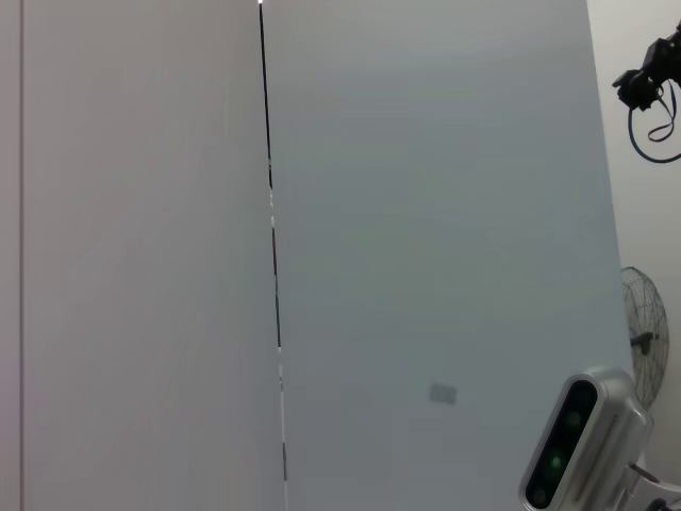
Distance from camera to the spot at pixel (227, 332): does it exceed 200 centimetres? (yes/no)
No
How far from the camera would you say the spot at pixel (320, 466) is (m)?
0.766 metres
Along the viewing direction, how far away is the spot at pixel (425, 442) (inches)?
28.9 inches
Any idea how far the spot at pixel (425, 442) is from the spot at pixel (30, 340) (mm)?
452 millimetres
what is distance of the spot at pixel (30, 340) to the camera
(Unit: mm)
438 millimetres
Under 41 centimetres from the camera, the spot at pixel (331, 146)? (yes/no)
No
